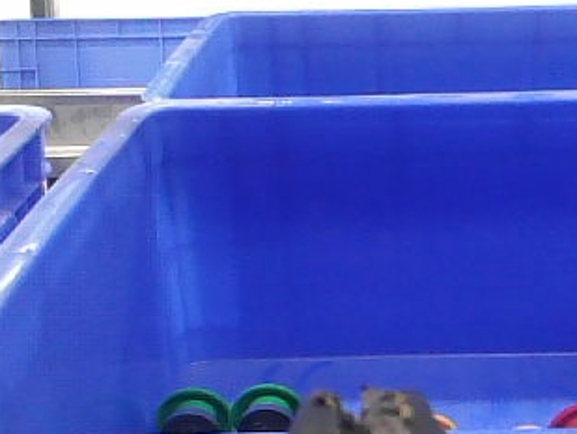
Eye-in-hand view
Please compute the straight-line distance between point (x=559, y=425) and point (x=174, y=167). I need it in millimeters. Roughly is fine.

~244 millimetres

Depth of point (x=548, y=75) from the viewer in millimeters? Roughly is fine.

~807 millimetres

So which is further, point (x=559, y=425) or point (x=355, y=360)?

Point (x=355, y=360)

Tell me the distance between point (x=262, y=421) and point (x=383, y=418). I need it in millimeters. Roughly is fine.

~350 millimetres

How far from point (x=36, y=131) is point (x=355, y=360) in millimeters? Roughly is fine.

~222 millimetres

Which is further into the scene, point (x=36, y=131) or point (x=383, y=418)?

Point (x=36, y=131)

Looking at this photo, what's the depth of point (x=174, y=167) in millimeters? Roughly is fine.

~509 millimetres

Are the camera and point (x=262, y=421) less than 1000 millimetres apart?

Yes

